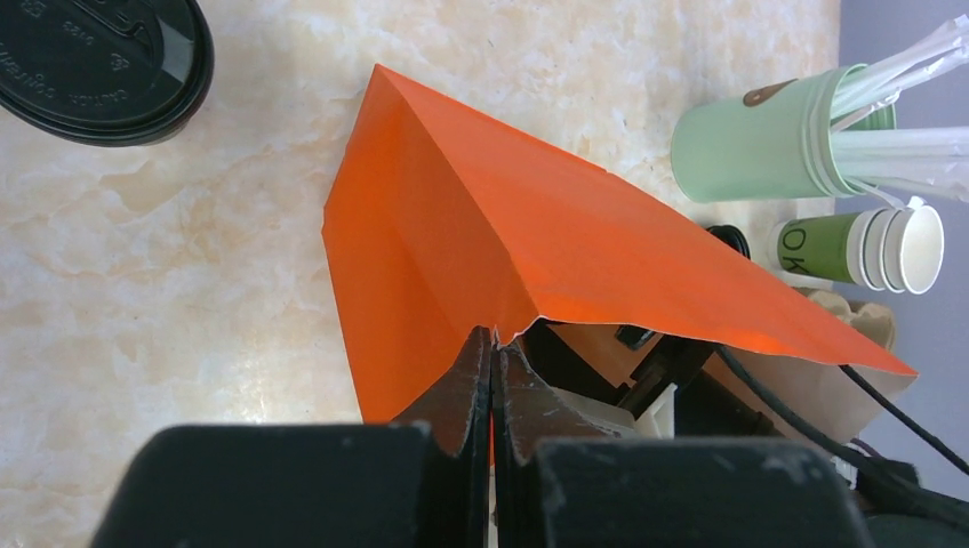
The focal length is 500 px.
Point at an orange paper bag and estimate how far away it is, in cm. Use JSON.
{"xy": [486, 233], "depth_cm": 15.8}
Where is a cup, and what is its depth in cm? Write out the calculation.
Position in the image: (752, 142)
Edge pixels: (767, 87), (770, 197)
Span in pixels = sqrt((770 - 767)**2 + (197 - 87)**2) = 110 px
True span ~ 10.1 cm
Depth = focal length * true span / span in pixels = 500 * 10.1 / 110 = 45.9 cm
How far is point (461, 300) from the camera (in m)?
0.163
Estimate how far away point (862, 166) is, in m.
0.410
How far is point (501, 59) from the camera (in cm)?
41.8
